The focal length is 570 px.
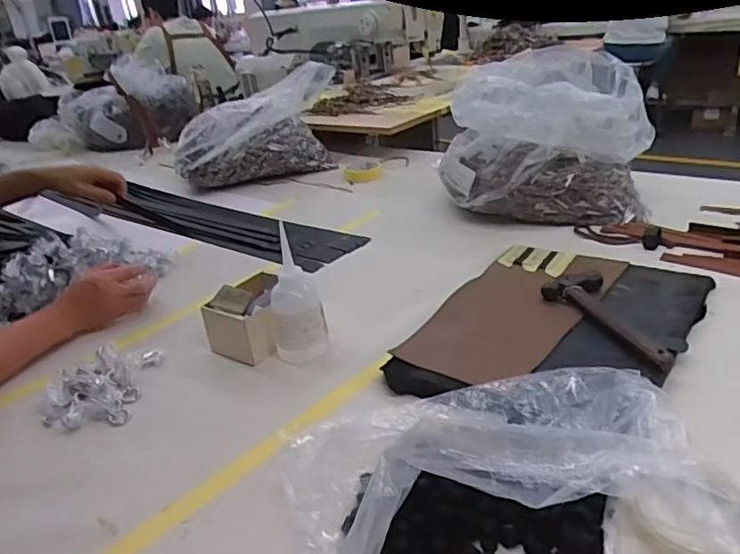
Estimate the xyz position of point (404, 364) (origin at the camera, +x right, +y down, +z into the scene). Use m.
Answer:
(0.038, 0.098, 0.635)

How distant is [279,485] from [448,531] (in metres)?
0.152

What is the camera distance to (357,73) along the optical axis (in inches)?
79.20

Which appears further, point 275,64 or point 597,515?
point 275,64

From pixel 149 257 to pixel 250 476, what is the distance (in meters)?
0.532

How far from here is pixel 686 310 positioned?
0.678 meters

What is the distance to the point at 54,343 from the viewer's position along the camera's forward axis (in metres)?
0.792

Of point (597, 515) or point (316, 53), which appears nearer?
point (597, 515)

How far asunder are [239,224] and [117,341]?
14.50 inches

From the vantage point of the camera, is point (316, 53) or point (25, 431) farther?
point (316, 53)

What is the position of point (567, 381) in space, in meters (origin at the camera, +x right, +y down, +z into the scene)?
(0.188, 0.100, 0.545)

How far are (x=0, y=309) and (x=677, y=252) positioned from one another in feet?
3.216

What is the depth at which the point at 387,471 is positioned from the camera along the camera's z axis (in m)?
0.350

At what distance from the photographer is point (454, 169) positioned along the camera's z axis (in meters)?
0.999

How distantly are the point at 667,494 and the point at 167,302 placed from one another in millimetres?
813

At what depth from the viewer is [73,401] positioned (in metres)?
0.636

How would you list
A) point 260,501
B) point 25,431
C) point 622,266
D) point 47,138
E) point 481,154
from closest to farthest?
point 260,501 → point 25,431 → point 622,266 → point 481,154 → point 47,138

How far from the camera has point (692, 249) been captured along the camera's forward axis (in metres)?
0.841

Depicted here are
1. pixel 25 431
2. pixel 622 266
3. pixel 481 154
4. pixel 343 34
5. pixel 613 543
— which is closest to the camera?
pixel 613 543

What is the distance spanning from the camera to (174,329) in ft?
2.491

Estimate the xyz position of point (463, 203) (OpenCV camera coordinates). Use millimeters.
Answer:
(164, -130, 1008)

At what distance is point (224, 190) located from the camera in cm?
132.9

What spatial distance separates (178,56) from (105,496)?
2490 mm
